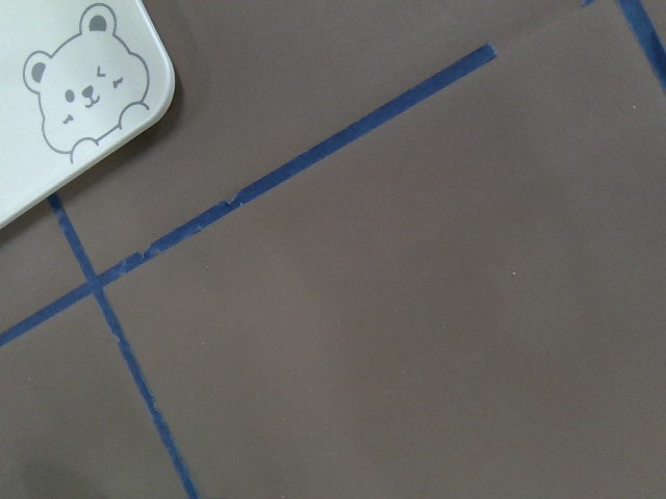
Range to the point at [479, 484] (meters)? Round it. Answer: 0.31
So how far away from us is the point at [450, 175] in this picture (meters)? Round it. Answer: 0.30
hey which is further back, the point at [170, 52] or the point at [554, 268] Answer: point at [170, 52]
From the camera, how far is the point at [34, 40] (meters)? Round it. Answer: 0.37
How far is the point at [479, 484] from the point at [170, 52] (meters)? Round it. Answer: 0.36
how far the point at [381, 471] from the point at [34, 40]
Measure in meters. Round it. Answer: 0.41
